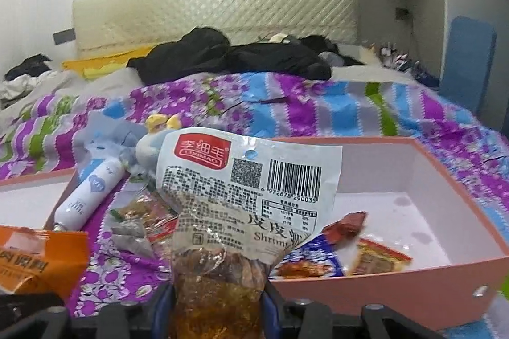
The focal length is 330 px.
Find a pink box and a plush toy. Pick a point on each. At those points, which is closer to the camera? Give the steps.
Pink box: at (416, 206), depth ≈ 53.2 cm
Plush toy: at (159, 124), depth ≈ 65.8 cm
Compare the depths: 53.2 < 65.8
Closer to the camera: pink box
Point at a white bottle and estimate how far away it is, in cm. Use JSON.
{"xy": [77, 208], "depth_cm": 57.5}
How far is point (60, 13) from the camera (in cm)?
179.2
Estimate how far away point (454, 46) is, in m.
1.321
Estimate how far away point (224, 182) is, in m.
0.163
